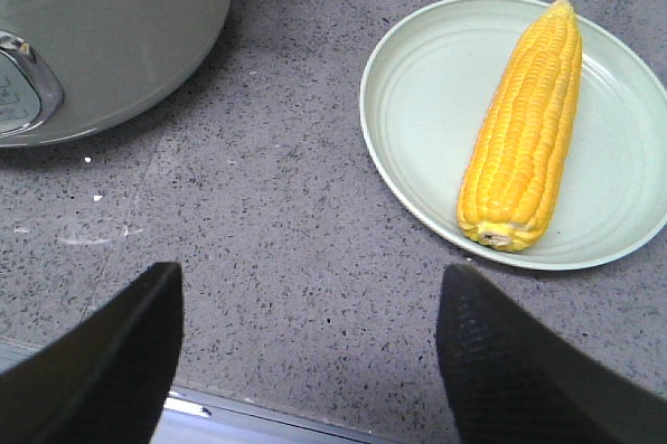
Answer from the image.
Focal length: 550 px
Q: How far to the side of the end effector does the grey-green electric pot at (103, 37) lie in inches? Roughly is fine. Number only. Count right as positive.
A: -4
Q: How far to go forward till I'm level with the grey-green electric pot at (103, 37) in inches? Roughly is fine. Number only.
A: 7
